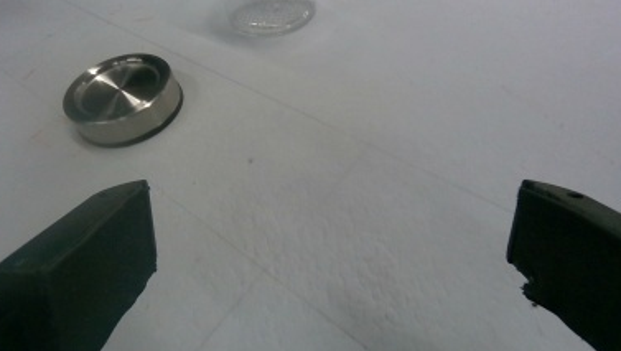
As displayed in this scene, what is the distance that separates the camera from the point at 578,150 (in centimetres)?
19.7

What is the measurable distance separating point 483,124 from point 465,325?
118 millimetres

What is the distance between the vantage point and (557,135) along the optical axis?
20.4 cm

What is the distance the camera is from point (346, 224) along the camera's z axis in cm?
17.7

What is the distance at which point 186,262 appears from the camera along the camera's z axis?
17.2 centimetres

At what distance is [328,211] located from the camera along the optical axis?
0.182 m

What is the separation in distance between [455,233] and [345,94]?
111 mm

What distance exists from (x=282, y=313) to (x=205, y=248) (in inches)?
2.02

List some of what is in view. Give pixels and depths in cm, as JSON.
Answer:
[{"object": "lid", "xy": [122, 98], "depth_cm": 22.3}]

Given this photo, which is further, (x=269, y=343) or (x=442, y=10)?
(x=442, y=10)

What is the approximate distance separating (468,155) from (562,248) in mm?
130

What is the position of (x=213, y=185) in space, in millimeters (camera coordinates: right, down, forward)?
(-54, 6, 198)

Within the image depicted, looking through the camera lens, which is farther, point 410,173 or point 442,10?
point 442,10

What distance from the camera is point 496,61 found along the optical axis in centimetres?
24.6

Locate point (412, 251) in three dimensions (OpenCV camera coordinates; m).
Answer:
(0.047, 0.035, 0.168)

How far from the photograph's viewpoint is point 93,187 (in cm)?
20.4

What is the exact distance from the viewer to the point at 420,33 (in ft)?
0.887

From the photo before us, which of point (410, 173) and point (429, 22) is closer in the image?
point (410, 173)
